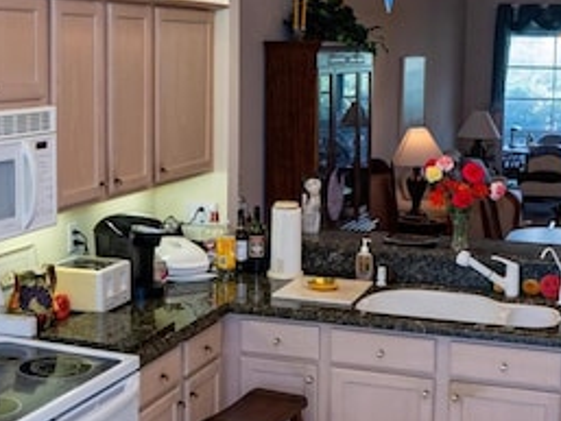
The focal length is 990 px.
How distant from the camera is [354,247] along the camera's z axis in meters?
4.36

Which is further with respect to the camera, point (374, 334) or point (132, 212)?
point (132, 212)

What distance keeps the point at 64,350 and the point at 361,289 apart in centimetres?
139

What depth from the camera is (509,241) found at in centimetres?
457

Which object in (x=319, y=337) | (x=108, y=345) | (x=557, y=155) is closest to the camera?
(x=108, y=345)

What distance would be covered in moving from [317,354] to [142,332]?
80cm

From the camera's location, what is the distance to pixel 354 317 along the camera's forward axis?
3.80m

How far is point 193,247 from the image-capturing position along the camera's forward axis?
419 cm

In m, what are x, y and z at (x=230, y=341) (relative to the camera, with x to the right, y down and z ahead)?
(-0.20, 0.52, 3.96)

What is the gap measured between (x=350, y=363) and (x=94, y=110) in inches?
53.7

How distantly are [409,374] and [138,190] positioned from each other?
1.26 m

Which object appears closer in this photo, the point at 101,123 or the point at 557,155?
the point at 101,123

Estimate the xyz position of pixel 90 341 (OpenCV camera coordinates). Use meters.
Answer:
(-0.63, 0.43, 3.26)

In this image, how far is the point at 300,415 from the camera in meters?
3.68

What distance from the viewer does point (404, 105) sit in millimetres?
9081

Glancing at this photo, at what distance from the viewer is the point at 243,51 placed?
5.84 m

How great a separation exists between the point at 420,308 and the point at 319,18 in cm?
280

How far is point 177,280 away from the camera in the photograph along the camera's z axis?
4128 millimetres

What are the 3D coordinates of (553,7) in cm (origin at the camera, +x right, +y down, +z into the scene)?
(308, -230, 1129)

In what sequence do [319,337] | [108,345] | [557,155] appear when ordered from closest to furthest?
[108,345] → [319,337] → [557,155]

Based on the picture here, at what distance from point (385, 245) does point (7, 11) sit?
2013 millimetres

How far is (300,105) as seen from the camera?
620cm
